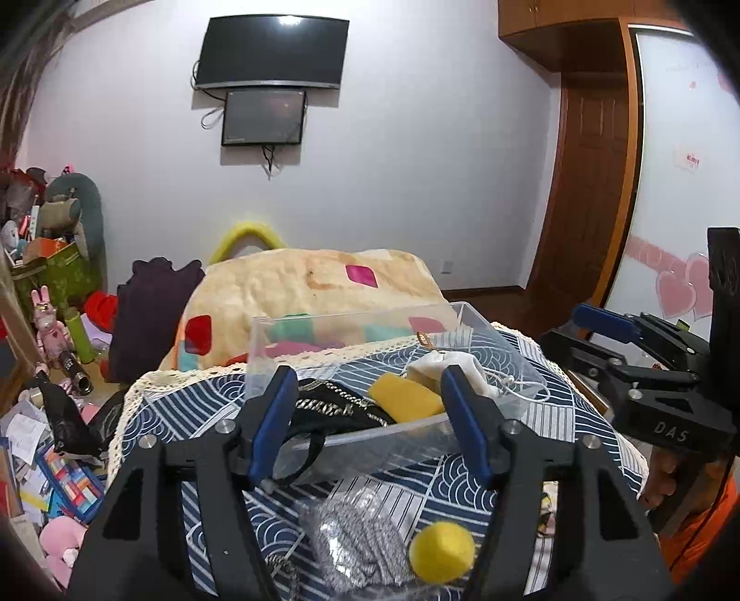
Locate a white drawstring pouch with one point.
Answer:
(473, 371)

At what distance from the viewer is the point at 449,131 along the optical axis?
1.456 m

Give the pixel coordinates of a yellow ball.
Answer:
(442, 550)

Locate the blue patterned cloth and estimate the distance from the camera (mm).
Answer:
[194, 397], 261 mm

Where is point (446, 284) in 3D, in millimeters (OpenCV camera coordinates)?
(544, -104, 2005)

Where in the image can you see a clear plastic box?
(370, 434)

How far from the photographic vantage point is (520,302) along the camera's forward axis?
2151mm

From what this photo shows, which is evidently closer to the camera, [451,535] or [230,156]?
[451,535]

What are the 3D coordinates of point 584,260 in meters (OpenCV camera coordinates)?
(1.531, -0.272, 1.600)

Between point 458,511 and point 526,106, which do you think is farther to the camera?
point 526,106

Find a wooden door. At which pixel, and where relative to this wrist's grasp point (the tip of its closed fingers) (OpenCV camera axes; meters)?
(588,185), offset (1.555, -0.849, 1.340)

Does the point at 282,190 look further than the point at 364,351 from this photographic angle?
Yes

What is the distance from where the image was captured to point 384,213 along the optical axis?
1591 millimetres

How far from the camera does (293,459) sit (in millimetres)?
158

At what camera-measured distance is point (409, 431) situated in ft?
0.596

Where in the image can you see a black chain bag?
(333, 407)

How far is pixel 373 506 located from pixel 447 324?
0.244m

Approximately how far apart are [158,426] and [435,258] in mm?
1820

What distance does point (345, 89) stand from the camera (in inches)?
46.26

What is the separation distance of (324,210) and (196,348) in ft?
3.666

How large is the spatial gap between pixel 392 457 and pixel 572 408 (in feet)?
0.737

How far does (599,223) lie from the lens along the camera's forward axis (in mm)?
1434

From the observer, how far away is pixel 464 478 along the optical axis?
20.5 centimetres
